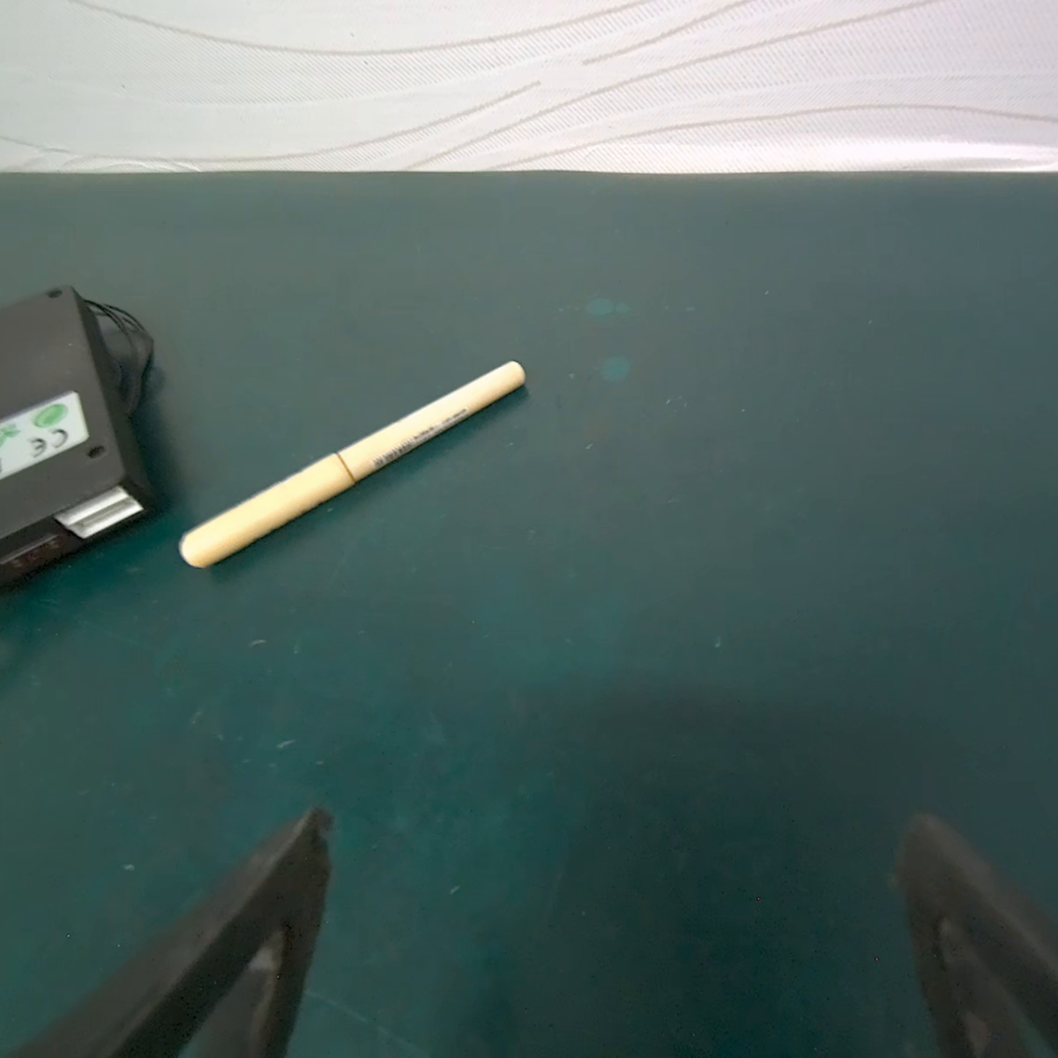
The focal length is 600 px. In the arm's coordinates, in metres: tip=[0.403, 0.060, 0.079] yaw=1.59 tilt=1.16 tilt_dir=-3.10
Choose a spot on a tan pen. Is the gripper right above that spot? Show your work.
Tan pen: at (339, 472)
Spot straight below the gripper: (623, 914)
Error right in the image: about -0.104 m
Error up in the image: about 0.131 m
Image right, in the arm's axes = (cos(yaw), sin(yaw)) = (cos(1.59), sin(1.59)) = (-0.019, 1.000)
Image up, in the arm's axes = (-sin(yaw), cos(yaw)) = (-1.000, -0.019)
Move = error right * image right + error up * image up = -0.104 * (-0.019, 1.000) + 0.131 * (-1.000, -0.019) = (-0.129, -0.106) m
Target = tip + move = (0.403, 0.060) + (-0.129, -0.106) = (0.274, -0.046) m
Distance to move = sqrt((-0.129)^2 + (-0.106)^2) = 0.167 m
Lined up (within 0.02 m)? 0.167 >= 0.02, so no
